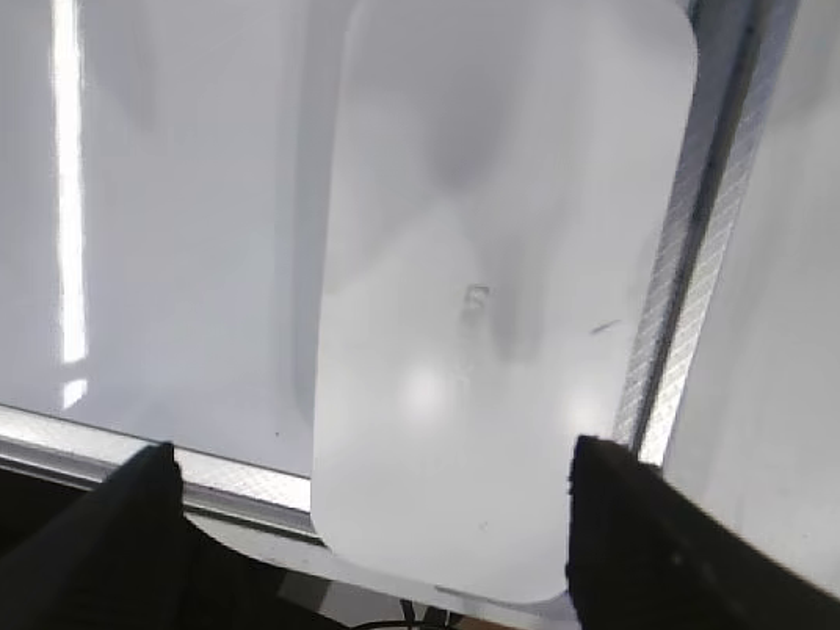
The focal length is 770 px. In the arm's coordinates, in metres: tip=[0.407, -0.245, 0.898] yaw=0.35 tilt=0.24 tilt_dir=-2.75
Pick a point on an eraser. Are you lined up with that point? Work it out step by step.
Eraser: at (500, 295)
Spot straight below the gripper: (411, 378)
Offset right in the image: about 0.016 m
Offset up in the image: about 0.019 m
Image right, in the arm's axes = (cos(yaw), sin(yaw)) = (cos(0.35), sin(0.35)) = (0.939, 0.343)
Image up, in the arm's axes = (-sin(yaw), cos(yaw)) = (-0.343, 0.939)
Move = offset right * image right + offset up * image up = 0.016 * (0.939, 0.343) + 0.019 * (-0.343, 0.939) = (0.009, 0.023) m
Goal = tip + move = (0.407, -0.245) + (0.009, 0.023) = (0.416, -0.222) m
Distance to move = sqrt(0.009^2 + 0.023^2) = 0.025 m
Lined up (within 0.02 m)? 0.025 >= 0.02, so no
